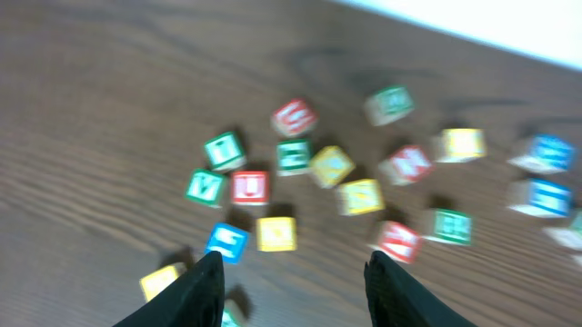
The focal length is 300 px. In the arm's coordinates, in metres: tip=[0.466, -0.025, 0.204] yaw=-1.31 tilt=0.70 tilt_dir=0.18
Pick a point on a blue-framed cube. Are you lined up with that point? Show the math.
Blue-framed cube: at (229, 237)
Spot straight below the gripper: (278, 247)
Offset right in the picture: about -0.045 m
Offset up in the picture: about 0.008 m
Picture right, in the arm's axes = (cos(yaw), sin(yaw)) = (cos(-1.31), sin(-1.31)) = (0.258, -0.966)
Picture up, in the arm's axes = (-sin(yaw), cos(yaw)) = (0.966, 0.258)
Move = offset right * picture right + offset up * picture up = -0.045 * (0.258, -0.966) + 0.008 * (0.966, 0.258) = (-0.004, 0.046) m
Target = tip + move = (0.466, -0.025) + (-0.004, 0.046) = (0.462, 0.021) m
Length of the move = sqrt((-0.004)^2 + 0.046^2) = 0.046 m
Lined up (within 0.02 m)? 0.046 >= 0.02, so no
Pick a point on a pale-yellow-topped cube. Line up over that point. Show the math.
Pale-yellow-topped cube: at (275, 228)
Spot straight below the gripper: (278, 247)
Offset right in the picture: about -0.003 m
Offset up in the picture: about 0.017 m
Picture right, in the arm's axes = (cos(yaw), sin(yaw)) = (cos(-1.31), sin(-1.31)) = (0.258, -0.966)
Picture up, in the arm's axes = (-sin(yaw), cos(yaw)) = (0.966, 0.258)
Move = offset right * picture right + offset up * picture up = -0.003 * (0.258, -0.966) + 0.017 * (0.966, 0.258) = (0.016, 0.007) m
Target = tip + move = (0.466, -0.025) + (0.016, 0.007) = (0.482, -0.018) m
Length of the move = sqrt(0.016^2 + 0.007^2) = 0.017 m
Lined up already (within 0.02 m)? 0.017 < 0.02, so yes
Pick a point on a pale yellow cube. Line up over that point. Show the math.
Pale yellow cube: at (360, 192)
Spot straight below the gripper: (278, 247)
Offset right in the picture: about 0.078 m
Offset up in the picture: about 0.053 m
Picture right, in the arm's axes = (cos(yaw), sin(yaw)) = (cos(-1.31), sin(-1.31)) = (0.258, -0.966)
Picture up, in the arm's axes = (-sin(yaw), cos(yaw)) = (0.966, 0.258)
Move = offset right * picture right + offset up * picture up = 0.078 * (0.258, -0.966) + 0.053 * (0.966, 0.258) = (0.071, -0.062) m
Target = tip + move = (0.466, -0.025) + (0.071, -0.062) = (0.537, -0.087) m
Length of the move = sqrt(0.071^2 + (-0.062)^2) = 0.094 m
Lined up already (within 0.02 m)? 0.094 >= 0.02, so no
